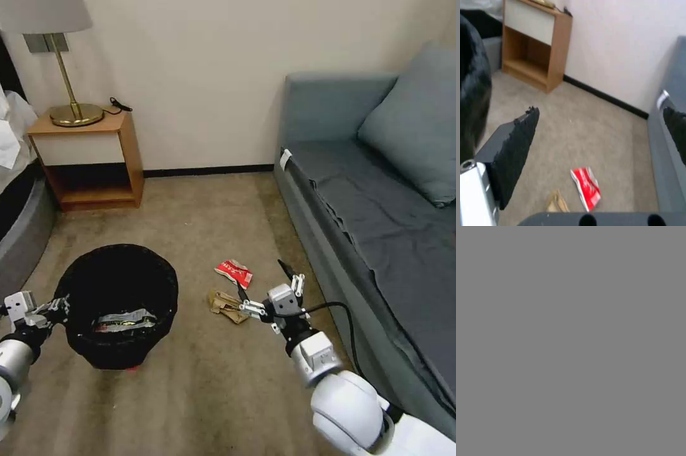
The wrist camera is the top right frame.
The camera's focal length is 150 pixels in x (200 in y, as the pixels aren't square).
I'm about to grab the red-and-white packet at (586, 187). How wide is it? Answer: 88mm
How far does the red-and-white packet at (586, 187) lie from the point of view of this shot? Answer: 645mm
